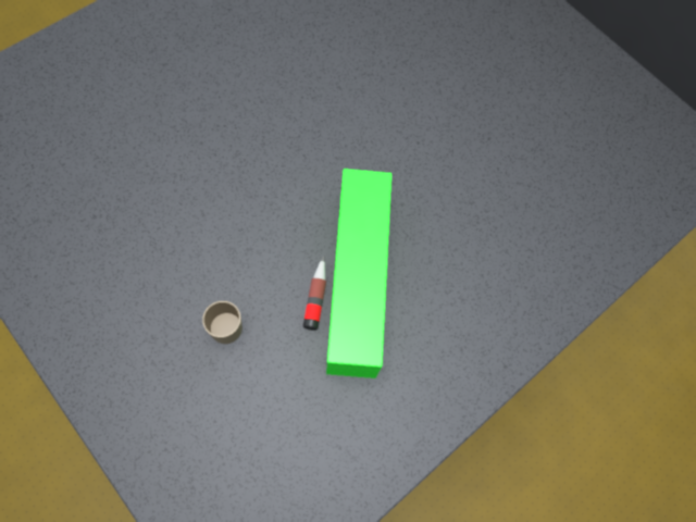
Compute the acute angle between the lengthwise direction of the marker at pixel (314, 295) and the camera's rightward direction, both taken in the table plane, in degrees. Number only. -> 81
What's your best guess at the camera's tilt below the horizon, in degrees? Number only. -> 68
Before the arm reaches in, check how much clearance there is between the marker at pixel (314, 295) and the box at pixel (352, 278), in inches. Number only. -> 0.3
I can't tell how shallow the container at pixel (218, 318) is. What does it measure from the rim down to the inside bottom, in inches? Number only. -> 1.4
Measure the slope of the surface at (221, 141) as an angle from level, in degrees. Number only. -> 0
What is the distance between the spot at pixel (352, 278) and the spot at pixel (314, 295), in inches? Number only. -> 2.4
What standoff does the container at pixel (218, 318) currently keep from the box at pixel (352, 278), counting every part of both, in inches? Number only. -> 3.8
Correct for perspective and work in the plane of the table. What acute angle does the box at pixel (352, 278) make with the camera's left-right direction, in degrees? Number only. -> 86
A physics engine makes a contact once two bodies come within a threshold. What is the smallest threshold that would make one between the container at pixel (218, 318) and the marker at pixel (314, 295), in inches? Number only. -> 2.7
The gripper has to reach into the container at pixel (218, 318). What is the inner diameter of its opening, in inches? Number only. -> 1.5
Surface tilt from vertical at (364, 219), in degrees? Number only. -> 90
